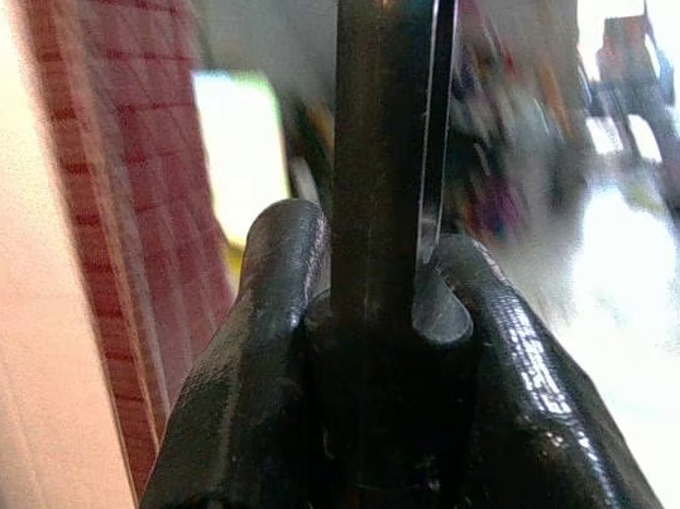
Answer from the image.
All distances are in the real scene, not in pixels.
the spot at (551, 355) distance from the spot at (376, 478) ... 2.6 cm
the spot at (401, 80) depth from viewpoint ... 5.6 cm
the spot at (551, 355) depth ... 6.3 cm
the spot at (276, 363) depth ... 6.1 cm
